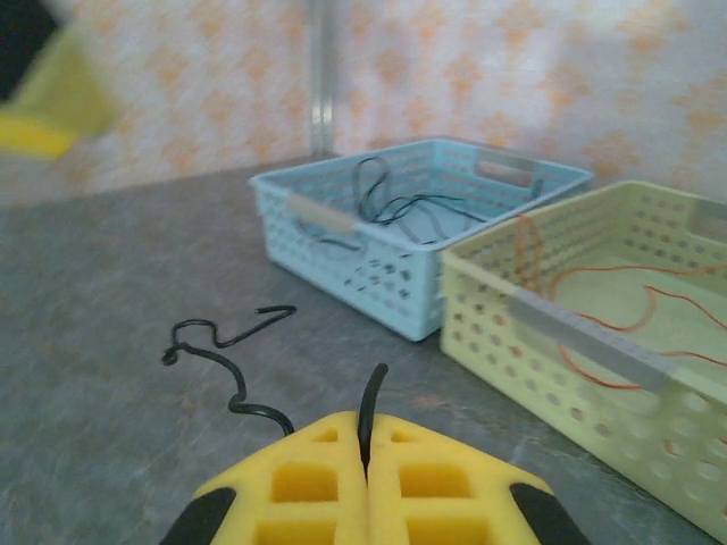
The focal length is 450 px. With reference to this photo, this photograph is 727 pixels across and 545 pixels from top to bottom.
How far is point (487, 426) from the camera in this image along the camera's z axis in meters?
0.265

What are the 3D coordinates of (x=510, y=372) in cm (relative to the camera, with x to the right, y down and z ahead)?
(8.8, 6.5, 27.4)

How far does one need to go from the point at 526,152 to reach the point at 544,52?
0.370 feet

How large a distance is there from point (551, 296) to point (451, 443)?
346 mm

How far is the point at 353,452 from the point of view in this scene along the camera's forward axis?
0.074m

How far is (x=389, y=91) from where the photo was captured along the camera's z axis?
69.3 centimetres

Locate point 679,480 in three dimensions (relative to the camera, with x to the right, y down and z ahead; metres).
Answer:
(0.148, 0.101, 0.209)

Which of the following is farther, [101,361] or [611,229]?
[611,229]

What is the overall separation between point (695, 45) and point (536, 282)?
0.854ft

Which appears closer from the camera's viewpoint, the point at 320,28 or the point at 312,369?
the point at 312,369

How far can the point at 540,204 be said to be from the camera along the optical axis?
1.228ft

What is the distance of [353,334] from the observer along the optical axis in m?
0.340

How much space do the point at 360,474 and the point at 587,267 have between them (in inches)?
16.87

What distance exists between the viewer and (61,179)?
0.594m

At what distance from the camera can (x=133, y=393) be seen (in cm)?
27.8

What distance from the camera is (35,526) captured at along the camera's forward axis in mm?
203

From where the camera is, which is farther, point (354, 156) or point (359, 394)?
point (354, 156)
